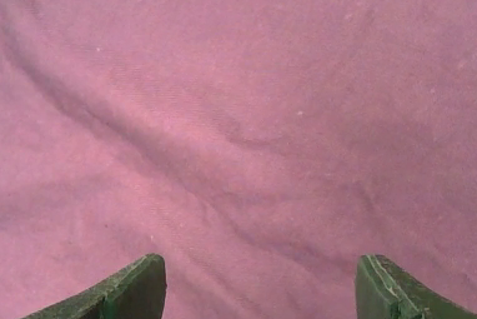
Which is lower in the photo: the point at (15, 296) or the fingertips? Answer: the point at (15, 296)
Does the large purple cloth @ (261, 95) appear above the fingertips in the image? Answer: yes
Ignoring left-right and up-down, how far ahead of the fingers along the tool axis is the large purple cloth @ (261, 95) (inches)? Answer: 4.4 in
